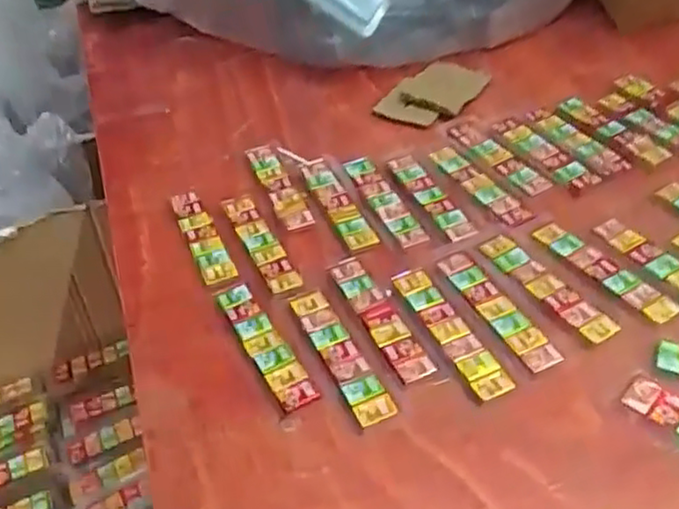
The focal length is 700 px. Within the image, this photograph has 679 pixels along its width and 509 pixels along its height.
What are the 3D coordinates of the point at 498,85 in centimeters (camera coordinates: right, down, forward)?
(16.7, -17.8, 74.7)

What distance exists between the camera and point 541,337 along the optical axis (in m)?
0.485

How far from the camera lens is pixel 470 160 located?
63.8cm

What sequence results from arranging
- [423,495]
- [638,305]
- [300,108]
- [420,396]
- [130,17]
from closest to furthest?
1. [423,495]
2. [420,396]
3. [638,305]
4. [300,108]
5. [130,17]

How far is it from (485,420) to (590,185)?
26.2cm

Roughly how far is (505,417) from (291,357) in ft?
0.473

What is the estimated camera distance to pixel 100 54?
84.2cm

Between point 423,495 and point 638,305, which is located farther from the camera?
point 638,305

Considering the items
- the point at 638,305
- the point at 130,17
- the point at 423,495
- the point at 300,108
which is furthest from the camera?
the point at 130,17

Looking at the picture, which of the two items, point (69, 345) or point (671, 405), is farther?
point (69, 345)

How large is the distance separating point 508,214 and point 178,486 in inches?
13.17

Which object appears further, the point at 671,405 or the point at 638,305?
the point at 638,305

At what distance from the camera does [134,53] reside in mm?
837

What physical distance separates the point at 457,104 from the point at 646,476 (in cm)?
43.2

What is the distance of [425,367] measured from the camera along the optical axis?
0.468 m

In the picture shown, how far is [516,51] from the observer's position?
803 mm

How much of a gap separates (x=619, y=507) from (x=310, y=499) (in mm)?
176

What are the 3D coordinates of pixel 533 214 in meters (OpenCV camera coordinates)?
(0.159, -0.032, 0.581)

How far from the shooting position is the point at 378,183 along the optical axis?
2.035ft

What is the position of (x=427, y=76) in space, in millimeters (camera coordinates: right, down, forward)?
(94, -190, 754)

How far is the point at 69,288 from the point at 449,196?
1.428ft

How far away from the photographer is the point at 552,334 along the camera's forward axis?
0.488 m

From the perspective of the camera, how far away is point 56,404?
80.2cm
